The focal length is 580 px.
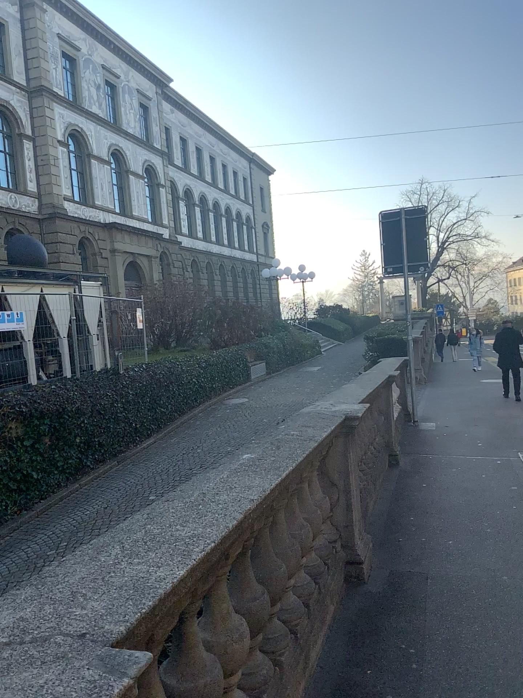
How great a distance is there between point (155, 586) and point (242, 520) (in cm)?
47

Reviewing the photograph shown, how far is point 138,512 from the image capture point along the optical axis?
5.59 ft

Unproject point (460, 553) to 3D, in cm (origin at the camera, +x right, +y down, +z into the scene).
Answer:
(137, 145, 397)

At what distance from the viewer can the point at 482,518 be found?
4625mm

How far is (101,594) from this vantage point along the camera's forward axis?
3.78ft

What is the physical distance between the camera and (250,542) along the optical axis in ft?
7.36

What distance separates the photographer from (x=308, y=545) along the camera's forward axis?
2941 mm

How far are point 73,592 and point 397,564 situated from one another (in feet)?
10.2

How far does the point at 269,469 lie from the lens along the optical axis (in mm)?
2189

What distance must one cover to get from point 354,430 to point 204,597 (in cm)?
210

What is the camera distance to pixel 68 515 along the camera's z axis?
1.74 meters

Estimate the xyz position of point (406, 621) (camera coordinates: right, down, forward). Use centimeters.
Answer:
(78, 150, 310)

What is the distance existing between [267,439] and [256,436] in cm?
12

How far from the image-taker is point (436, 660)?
2.74 m

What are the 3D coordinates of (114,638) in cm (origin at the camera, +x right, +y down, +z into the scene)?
(-25, 52, 101)

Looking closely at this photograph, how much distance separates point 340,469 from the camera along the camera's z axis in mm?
3516
